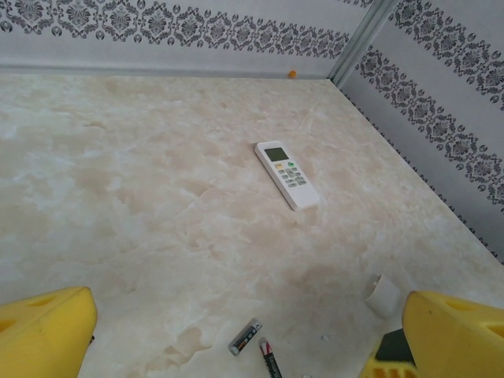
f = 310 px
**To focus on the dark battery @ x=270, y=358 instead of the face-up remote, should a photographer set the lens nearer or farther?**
Nearer.

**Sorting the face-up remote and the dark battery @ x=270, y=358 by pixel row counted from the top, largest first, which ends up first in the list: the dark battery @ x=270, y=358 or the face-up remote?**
The dark battery.

